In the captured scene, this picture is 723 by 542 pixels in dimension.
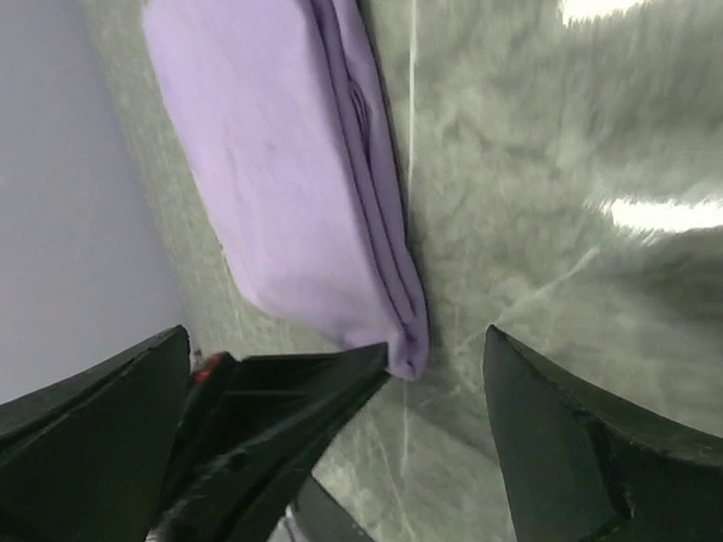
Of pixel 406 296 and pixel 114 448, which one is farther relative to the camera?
pixel 406 296

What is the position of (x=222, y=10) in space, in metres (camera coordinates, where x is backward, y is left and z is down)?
(-0.260, 0.066, -0.124)

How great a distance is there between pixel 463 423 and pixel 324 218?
11.1cm

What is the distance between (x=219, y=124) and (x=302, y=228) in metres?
0.099

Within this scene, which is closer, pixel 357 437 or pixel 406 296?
pixel 406 296

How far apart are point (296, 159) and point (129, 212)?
665mm

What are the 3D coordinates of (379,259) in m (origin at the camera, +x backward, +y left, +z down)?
(-0.226, -0.007, -0.005)

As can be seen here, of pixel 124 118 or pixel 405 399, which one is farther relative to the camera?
pixel 124 118

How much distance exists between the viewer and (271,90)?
247 millimetres

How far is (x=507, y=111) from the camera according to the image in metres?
0.163

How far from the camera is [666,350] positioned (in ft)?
0.476

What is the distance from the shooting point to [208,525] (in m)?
0.216

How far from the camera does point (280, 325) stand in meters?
0.442

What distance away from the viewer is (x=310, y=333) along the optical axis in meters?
0.383

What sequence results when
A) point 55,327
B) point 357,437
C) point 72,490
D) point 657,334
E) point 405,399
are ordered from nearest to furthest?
point 72,490 < point 657,334 < point 405,399 < point 357,437 < point 55,327

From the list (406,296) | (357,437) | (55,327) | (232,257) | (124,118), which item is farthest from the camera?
(55,327)

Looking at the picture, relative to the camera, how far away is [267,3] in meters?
0.218

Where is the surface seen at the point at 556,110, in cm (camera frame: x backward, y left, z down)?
(-14.8, -5.2, -4.3)

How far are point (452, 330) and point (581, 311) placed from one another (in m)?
0.071

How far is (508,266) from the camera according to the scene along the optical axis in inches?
7.33

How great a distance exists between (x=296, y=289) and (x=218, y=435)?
0.094 meters

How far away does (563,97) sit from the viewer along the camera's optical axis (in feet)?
0.475
